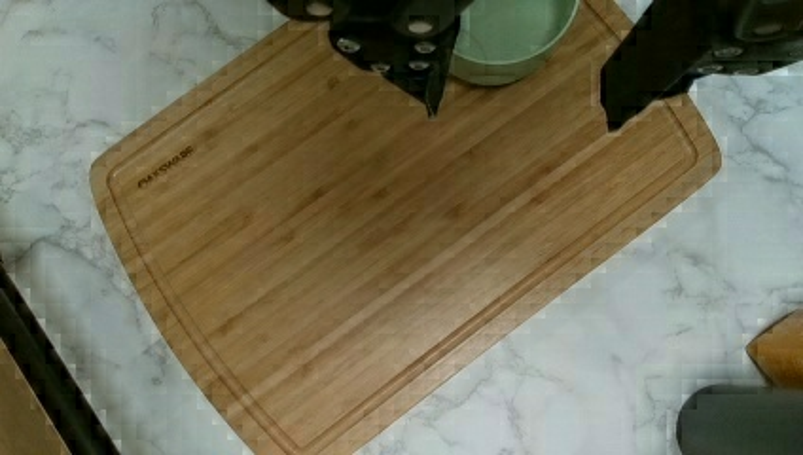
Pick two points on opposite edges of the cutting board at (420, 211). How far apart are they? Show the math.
Physical size ≈ 29.3 cm
Edges: (280, 28), (509, 328)
Apparent size = sqrt((509 - 280)^2 + (328 - 28)^2) = 377 px
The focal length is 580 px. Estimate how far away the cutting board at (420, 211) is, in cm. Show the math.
Depth = focal length * physical size / apparent size = 580 * 29.3 / 377 = 45.1 cm
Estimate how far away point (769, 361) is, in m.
0.402
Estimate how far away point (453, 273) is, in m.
0.432
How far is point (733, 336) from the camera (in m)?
0.431
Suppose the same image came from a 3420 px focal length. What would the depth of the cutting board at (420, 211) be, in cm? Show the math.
Depth = focal length * physical size / apparent size = 3420 * 29.3 / 377 = 265.8 cm
